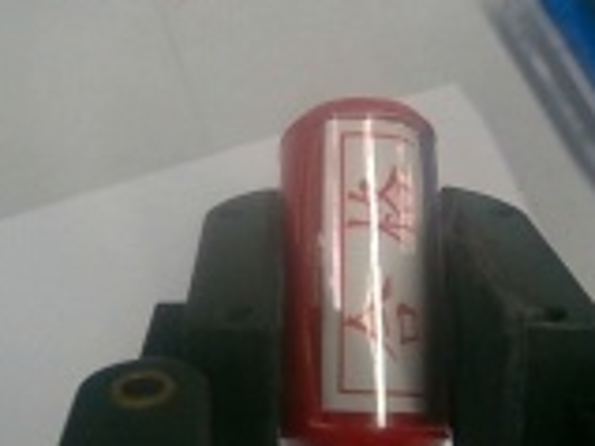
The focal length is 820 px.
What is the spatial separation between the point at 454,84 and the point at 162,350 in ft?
0.440

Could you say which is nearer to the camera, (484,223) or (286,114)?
(484,223)

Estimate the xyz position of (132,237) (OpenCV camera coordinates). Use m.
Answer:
(-0.037, 0.003, 0.183)

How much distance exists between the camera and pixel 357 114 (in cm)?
9.8

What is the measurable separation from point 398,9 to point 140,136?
0.073 meters

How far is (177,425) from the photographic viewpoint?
6.6 cm

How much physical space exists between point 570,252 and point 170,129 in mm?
97

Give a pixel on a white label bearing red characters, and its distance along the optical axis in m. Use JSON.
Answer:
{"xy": [357, 279], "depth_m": 0.091}

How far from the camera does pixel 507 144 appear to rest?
19.2cm

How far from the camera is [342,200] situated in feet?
0.311

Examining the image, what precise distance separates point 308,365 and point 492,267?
0.88 inches

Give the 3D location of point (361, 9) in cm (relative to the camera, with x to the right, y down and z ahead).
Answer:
(1.6, -5.4, 20.7)

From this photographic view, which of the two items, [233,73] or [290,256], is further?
[233,73]

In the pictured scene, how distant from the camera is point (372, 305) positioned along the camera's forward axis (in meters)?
0.090

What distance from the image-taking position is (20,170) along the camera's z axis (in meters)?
0.191

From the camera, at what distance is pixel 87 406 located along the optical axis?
6.8 cm

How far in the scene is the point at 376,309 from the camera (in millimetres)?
90

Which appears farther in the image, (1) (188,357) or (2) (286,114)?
(2) (286,114)
